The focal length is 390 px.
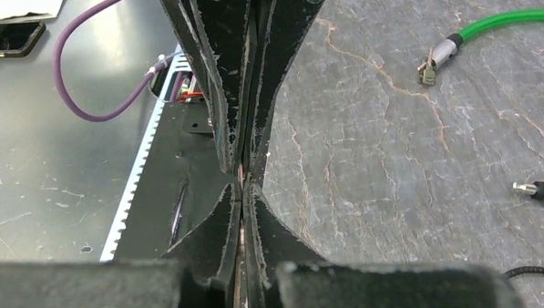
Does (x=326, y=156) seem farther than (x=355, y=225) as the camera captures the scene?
Yes

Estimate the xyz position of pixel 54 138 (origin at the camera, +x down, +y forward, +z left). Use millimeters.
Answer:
(-19, 465, 268)

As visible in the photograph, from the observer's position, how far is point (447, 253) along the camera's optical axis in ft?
1.136

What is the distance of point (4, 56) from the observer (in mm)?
568

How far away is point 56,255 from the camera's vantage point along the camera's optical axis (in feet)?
1.222

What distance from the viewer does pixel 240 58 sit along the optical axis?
0.114m

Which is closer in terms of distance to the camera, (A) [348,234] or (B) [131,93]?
(A) [348,234]

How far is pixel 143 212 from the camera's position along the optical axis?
0.391 metres

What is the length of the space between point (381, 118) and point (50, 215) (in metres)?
0.370

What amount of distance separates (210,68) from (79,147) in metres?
0.396

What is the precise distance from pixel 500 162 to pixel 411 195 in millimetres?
95

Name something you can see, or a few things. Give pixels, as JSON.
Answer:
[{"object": "key", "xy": [241, 289]}]

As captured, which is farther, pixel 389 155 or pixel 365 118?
pixel 365 118

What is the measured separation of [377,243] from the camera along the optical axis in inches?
14.06

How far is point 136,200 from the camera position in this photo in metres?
0.400

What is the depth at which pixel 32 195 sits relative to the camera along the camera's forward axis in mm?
417

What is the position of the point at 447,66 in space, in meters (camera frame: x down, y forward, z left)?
(-0.103, 0.474, -0.206)
